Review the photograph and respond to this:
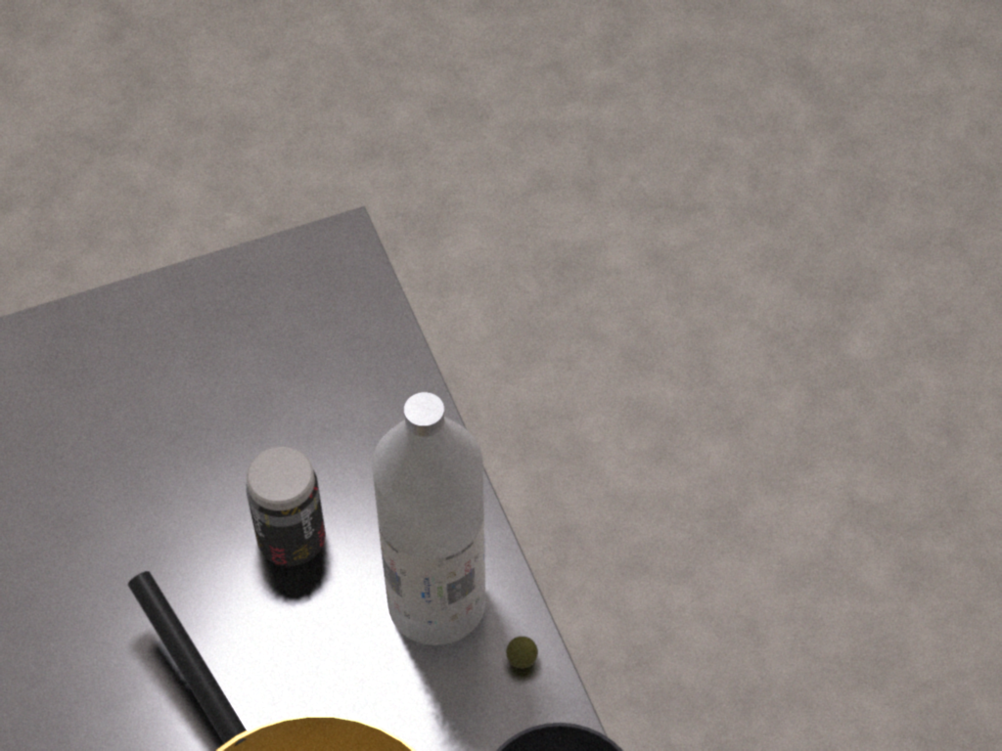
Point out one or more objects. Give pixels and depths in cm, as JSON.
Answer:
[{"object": "jar", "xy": [285, 506], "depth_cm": 168.5}]

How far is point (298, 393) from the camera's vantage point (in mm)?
1878

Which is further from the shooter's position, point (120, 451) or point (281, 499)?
point (120, 451)

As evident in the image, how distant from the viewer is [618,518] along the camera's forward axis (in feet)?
8.480

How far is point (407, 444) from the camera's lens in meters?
1.514

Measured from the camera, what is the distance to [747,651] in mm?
2476

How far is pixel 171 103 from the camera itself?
9.831ft

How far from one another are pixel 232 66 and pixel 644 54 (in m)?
0.636

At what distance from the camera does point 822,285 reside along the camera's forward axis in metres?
2.799

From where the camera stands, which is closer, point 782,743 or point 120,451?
point 120,451

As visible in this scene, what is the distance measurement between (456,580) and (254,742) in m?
0.215

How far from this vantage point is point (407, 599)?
5.480ft

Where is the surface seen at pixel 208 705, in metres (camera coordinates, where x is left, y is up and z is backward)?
(0.243, -0.275, -1.643)

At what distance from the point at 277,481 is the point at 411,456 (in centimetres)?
21.6

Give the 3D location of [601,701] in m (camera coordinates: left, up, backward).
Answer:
(-0.124, -0.404, -2.438)

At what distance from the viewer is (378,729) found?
163.6 centimetres

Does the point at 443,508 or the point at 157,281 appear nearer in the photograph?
the point at 443,508

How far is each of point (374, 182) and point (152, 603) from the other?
4.357ft
